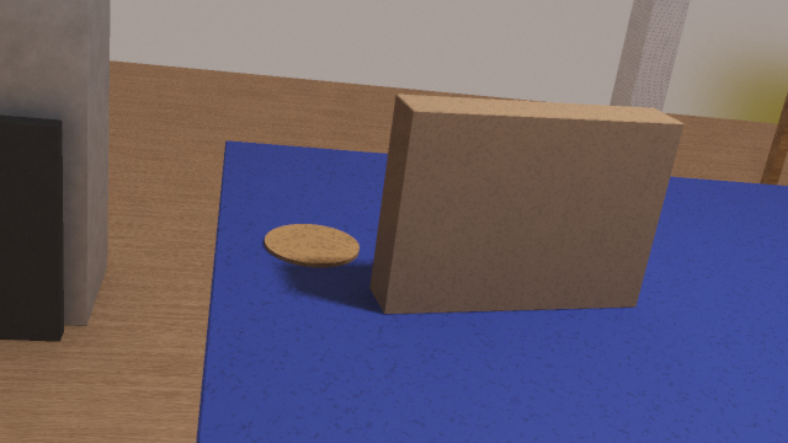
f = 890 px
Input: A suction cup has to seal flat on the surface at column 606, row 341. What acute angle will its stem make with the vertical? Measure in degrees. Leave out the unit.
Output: 0
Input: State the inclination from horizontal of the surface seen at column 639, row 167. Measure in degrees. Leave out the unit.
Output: 90
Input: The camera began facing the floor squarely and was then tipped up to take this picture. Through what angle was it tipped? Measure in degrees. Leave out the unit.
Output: 68
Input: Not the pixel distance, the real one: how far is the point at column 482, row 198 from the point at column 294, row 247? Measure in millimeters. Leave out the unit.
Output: 193
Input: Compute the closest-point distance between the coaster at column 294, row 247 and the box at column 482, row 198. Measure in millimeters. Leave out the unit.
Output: 47
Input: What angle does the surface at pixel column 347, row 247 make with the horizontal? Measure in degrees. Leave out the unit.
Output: 0
